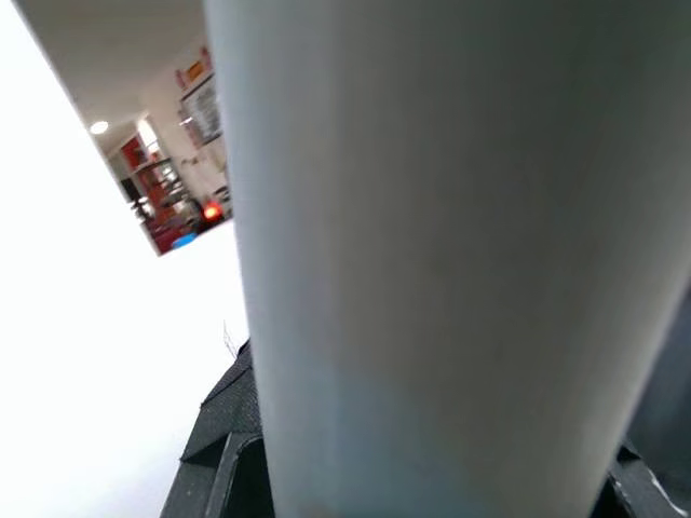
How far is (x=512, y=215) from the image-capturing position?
0.143ft

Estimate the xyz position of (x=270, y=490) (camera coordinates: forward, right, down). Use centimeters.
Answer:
(6.5, -1.1, 3.6)

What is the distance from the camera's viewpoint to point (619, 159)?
0.044 meters

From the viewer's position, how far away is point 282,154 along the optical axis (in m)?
0.048

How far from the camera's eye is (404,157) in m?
0.043

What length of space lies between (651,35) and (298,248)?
1.58 inches

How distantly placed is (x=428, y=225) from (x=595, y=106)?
20 mm

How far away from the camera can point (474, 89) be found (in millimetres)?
42

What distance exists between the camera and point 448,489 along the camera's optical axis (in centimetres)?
5.7

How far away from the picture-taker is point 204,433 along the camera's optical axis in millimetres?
67

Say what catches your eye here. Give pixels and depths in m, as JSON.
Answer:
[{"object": "leg", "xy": [452, 260], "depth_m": 0.045}]

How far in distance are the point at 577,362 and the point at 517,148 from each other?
26mm

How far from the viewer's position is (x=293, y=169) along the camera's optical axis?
48mm

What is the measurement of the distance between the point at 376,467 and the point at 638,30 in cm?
5.6

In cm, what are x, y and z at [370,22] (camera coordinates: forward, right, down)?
(4.2, 0.2, -2.2)
